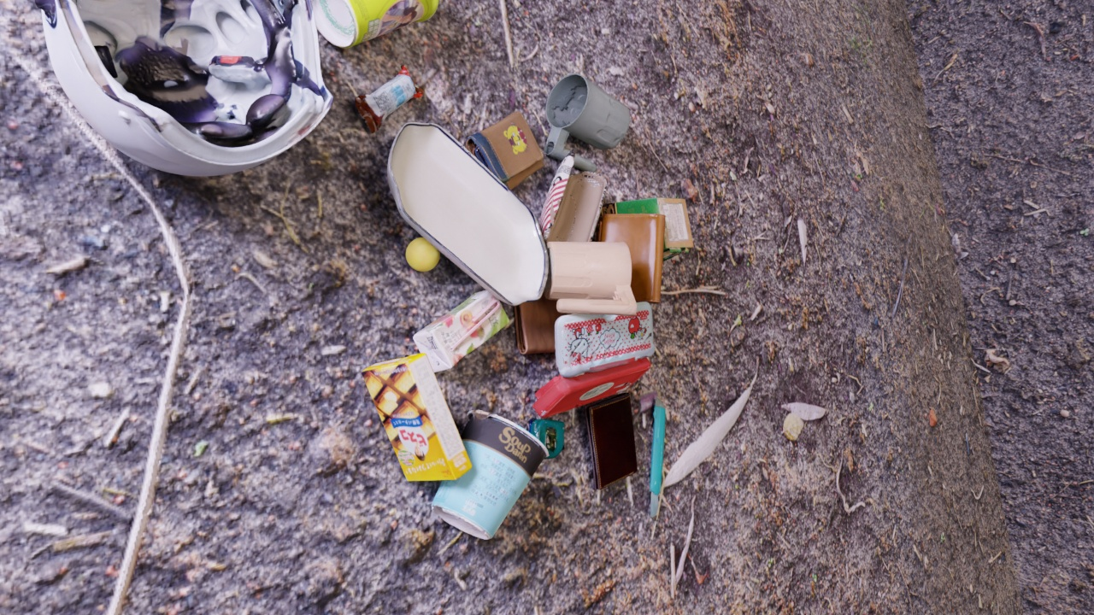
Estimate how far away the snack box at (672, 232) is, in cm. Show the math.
Opposite edges: (604, 210), (687, 210)
True size across the line of sight ≈ 12.8 cm
Apparent size = 687 − 604 = 83 px
Focal length ≈ 780 px
Depth = focal length × true size ÷ apparent size = 780 × 12.8 ÷ 83 = 120.3 cm
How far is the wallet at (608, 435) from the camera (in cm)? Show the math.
Opposite edges: (606, 399), (618, 480)
True size across the line of sight ≈ 11.8 cm
Apparent size = √((618 − 606)² + (480 − 399)²) = 82 px
Depth = focal length × true size ÷ apparent size = 780 × 11.8 ÷ 82 = 112.2 cm
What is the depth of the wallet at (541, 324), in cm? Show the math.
Opposite edges: (545, 294), (545, 353)
True size across the line of sight ≈ 8.2 cm
Apparent size = 353 − 294 = 59 px
Depth = focal length × true size ÷ apparent size = 780 × 8.2 ÷ 59 = 108.4 cm
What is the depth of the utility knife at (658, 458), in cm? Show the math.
Opposite edges: (660, 401), (654, 517)
True size across the line of sight ≈ 18.0 cm
Apparent size = √((660 − 654)² + (517 − 401)²) = 116 px
Depth = focal length × true size ÷ apparent size = 780 × 18.0 ÷ 116 = 121.0 cm
